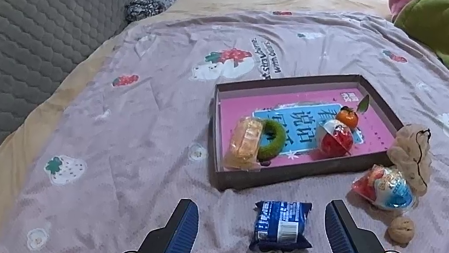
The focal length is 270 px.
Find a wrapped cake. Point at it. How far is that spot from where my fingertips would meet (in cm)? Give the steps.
Where the fingertips would meet: pixel (263, 205), depth ≈ 13.1 cm
Wrapped cake: pixel (245, 138), depth ≈ 36.7 cm
Ahead = object depth - fingertip depth = 36.7 - 13.1 = 23.6 cm
Right of the fingertips ≈ -2.5 cm
Down from the fingertips ≈ -3.1 cm
Distance = √(ahead² + right² + down²) = √(23.6² + (-2.5)² + (-3.1)²) = 23.9 cm
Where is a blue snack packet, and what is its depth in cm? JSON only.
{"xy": [280, 225], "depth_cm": 28.6}
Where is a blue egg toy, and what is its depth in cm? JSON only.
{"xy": [389, 190], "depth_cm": 28.7}
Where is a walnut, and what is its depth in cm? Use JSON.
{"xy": [401, 230], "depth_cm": 26.4}
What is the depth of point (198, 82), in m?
0.562
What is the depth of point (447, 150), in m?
0.391
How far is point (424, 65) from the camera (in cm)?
63.5
